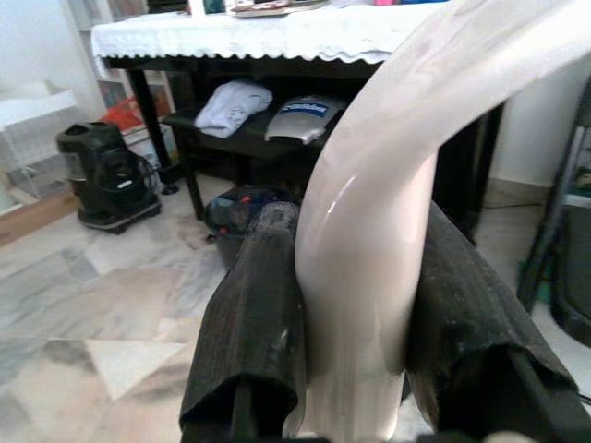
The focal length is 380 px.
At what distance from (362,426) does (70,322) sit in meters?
1.241

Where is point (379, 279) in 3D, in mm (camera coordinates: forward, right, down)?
(59, 13, 11)

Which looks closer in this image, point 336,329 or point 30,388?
point 336,329

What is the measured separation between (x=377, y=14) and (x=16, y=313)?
4.327ft

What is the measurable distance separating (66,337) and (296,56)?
997 mm

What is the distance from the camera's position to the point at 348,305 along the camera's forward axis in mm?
61

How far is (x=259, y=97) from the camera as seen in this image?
1.152 meters

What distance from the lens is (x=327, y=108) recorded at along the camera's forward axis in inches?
40.64

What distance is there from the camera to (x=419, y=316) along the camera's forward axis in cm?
6.5

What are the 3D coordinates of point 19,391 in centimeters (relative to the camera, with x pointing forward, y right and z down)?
(91.7, -68.6, 44.3)

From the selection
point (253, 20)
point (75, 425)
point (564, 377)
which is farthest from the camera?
point (253, 20)

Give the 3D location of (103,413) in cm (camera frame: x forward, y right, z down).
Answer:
(85.8, -45.0, 46.7)

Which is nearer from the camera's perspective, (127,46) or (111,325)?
(111,325)

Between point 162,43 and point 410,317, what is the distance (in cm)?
133.6

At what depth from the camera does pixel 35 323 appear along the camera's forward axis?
1.091 metres

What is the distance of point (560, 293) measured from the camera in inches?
22.49

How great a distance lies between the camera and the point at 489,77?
0.201 ft

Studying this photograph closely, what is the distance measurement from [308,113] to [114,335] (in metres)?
0.814

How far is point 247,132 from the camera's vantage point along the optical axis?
106.2 cm

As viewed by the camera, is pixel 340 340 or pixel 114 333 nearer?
pixel 340 340

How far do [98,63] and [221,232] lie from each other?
0.912 m

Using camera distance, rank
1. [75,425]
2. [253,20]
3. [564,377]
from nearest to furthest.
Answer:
[564,377] < [75,425] < [253,20]

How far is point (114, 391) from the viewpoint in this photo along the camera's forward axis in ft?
2.945
